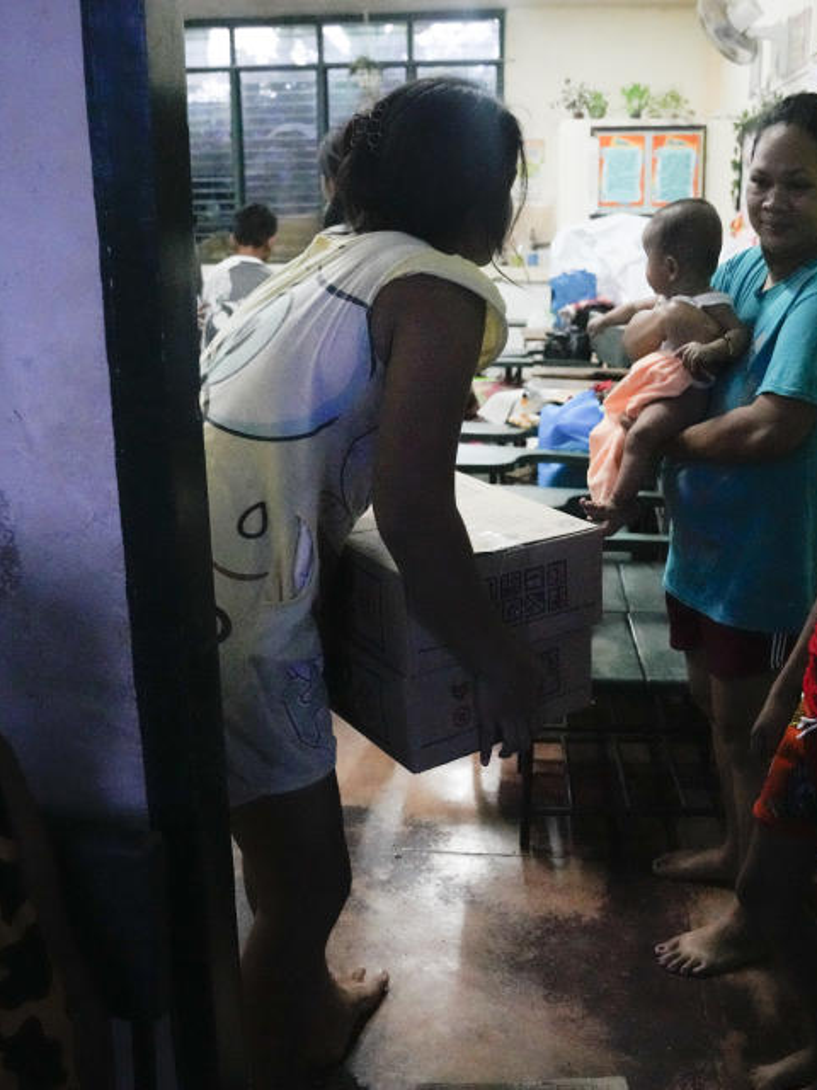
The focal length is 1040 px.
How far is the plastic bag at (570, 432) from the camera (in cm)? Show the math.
Opposite edges: (580, 391), (579, 488)
True span ≈ 31.3 cm
Apparent span = √((580 − 579)² + (488 − 391)²) = 97 px
Distance = focal length × true span ÷ apparent span = 1040 × 31.3 ÷ 97 = 335.6 cm
